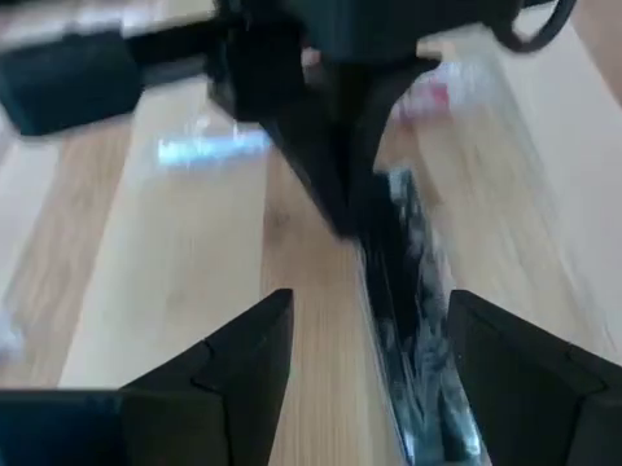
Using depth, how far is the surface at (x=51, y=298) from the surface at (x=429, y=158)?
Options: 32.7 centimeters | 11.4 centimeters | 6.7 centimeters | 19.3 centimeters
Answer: 19.3 centimeters
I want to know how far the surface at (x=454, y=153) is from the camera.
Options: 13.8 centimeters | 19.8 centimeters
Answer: 19.8 centimeters
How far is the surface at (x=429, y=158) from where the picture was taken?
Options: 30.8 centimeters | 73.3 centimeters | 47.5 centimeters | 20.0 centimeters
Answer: 20.0 centimeters
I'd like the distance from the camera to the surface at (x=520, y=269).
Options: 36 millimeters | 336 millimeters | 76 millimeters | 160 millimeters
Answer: 160 millimeters
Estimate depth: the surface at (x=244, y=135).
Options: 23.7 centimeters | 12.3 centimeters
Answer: 23.7 centimeters
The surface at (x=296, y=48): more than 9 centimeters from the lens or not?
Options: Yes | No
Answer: Yes
